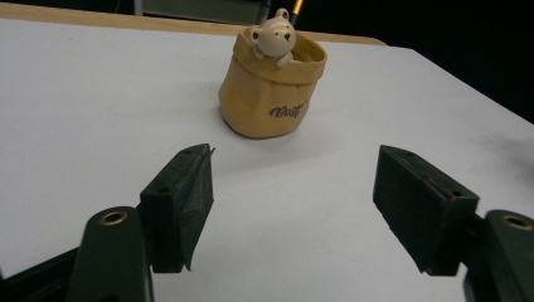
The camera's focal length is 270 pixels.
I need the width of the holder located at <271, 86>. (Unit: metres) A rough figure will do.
Approximately 0.07 metres
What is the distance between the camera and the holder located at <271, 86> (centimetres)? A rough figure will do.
Approximately 21 centimetres
